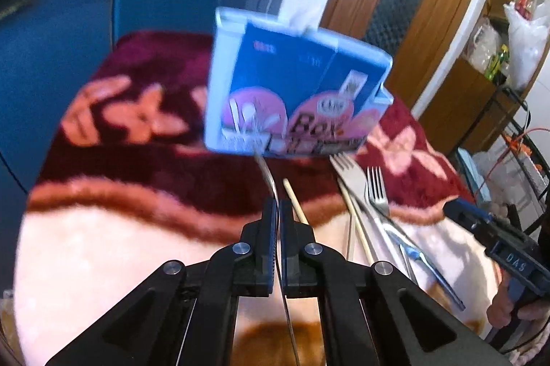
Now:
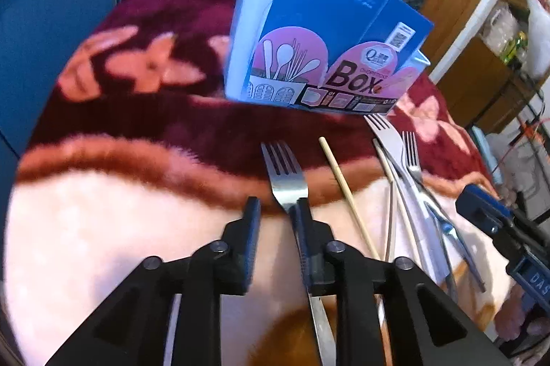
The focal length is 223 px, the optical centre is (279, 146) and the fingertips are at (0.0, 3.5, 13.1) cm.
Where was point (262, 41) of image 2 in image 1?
[228, 100]
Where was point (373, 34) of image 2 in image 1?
[326, 86]
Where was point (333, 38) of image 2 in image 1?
[289, 93]
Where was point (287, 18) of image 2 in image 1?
[247, 80]
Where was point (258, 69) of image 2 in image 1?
[228, 124]
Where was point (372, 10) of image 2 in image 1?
[321, 67]
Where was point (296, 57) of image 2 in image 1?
[258, 113]
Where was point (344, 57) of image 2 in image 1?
[300, 109]
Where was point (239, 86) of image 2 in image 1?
[215, 139]
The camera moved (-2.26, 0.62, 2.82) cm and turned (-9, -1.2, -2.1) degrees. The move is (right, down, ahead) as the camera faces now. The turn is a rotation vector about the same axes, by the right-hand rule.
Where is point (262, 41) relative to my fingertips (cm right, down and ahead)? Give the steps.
In image 1: (228, 100)
Lens distortion: small
With the camera's turn undone = (228, 100) rotated by (9, 1.2, 2.1) degrees = (233, 60)
Shift in x = 233 - 262 = -29 px
Pixels from centre = 233 - 279 = -46 px
Depth = (focal length * move right - pixels from centre * move ahead) / shift = (223 * (-2.26) - (-46) * 2.82) / (-29) = (-503.98 - (-129.72)) / (-29) = -374.26 / (-29) = 12.9 cm
Right of the camera: about -1.1 cm
Down from the camera: about -6.6 cm
Offset = (right, down, depth) - fingertips = (-1.1, -6.6, 12.9) - (0.0, 3.5, 13.1) = (-1.1, -10.1, -0.2) cm
Between the fingers? no
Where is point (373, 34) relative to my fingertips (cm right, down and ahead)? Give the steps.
In image 1: (326, 86)
Lens distortion: too large to triangulate
Depth: about 13.0 cm
Right of the camera: about 6.5 cm
Down from the camera: about -7.7 cm
Offset = (right, down, depth) - fingertips = (6.5, -7.7, 13.0) - (0.0, 3.5, 13.1) = (6.5, -11.2, -0.1) cm
Between the fingers? no
